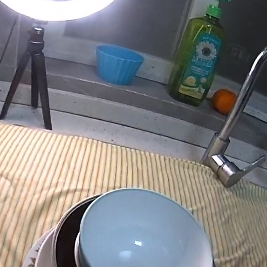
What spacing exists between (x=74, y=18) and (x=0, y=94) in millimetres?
278

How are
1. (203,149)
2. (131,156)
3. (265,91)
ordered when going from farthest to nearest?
(265,91)
(203,149)
(131,156)

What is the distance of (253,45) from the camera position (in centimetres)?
76.7

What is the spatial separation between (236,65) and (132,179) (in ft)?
1.77

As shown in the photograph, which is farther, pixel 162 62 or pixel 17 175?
pixel 162 62

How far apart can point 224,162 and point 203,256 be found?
350mm

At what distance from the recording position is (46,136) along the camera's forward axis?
1.638 ft

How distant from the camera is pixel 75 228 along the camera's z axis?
0.699ft

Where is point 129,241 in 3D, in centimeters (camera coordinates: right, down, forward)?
(-0.1, 7.8, 20.1)

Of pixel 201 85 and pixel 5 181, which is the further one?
pixel 201 85

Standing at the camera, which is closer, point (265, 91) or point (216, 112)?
point (216, 112)

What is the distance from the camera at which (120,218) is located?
21.5 cm

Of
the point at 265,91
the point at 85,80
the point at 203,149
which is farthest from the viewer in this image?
the point at 265,91

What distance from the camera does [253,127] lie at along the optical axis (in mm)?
735

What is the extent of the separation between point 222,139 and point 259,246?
209 millimetres

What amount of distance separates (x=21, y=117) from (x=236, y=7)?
627 mm

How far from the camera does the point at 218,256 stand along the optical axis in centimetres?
37.8

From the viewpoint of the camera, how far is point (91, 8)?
0.48 m

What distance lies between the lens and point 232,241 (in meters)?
0.41

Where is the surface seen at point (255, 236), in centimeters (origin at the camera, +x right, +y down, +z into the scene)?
(22.0, 16.0, 44.6)

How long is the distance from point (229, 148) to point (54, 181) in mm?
486

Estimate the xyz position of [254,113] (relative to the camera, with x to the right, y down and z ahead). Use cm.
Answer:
(36.2, -7.8, 80.7)

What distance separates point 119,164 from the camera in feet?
1.59
